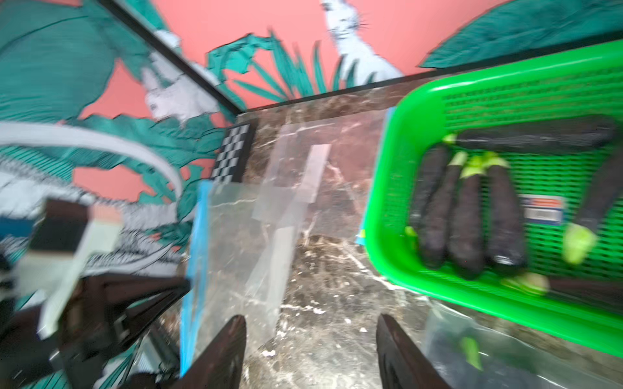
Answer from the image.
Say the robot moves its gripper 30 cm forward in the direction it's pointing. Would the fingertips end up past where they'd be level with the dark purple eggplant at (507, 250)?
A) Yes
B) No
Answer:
A
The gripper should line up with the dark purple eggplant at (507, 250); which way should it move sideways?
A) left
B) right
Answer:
B
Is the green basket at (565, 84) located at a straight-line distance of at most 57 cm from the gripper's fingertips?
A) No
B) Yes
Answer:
B
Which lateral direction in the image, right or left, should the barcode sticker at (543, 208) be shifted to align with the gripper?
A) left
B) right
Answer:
A
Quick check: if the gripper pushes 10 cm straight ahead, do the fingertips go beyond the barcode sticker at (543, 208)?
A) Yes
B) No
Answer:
B
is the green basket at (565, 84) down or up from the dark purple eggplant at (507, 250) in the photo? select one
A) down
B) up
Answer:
B
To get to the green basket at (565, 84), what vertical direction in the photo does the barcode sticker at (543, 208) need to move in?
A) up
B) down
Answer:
A
